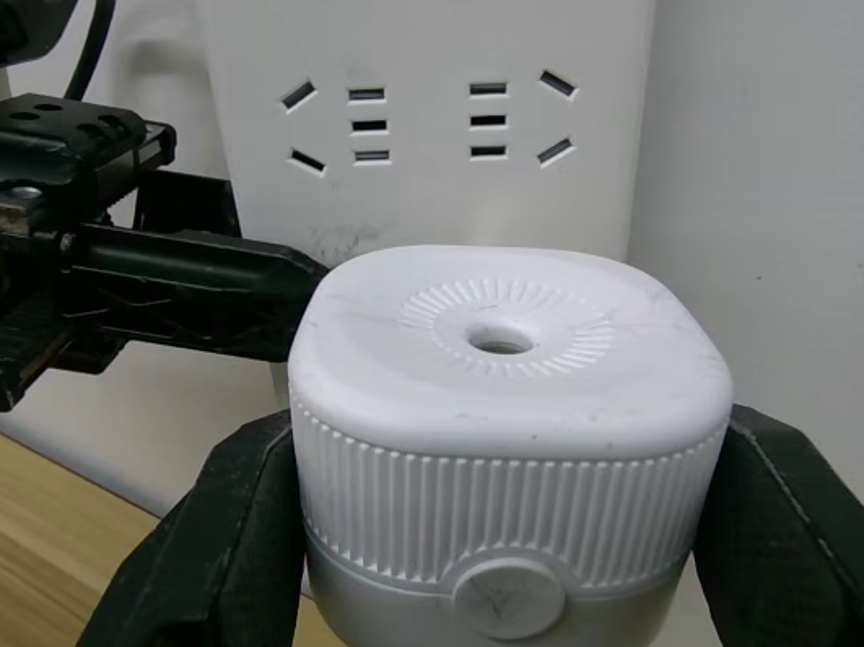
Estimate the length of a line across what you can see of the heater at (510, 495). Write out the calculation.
Real size ≈ 4.9 cm
Edges: (300, 495), (705, 495)
Apparent size = 705 - 300 = 405 px
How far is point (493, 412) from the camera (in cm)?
6.7
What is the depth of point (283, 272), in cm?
12.5
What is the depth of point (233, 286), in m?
0.124
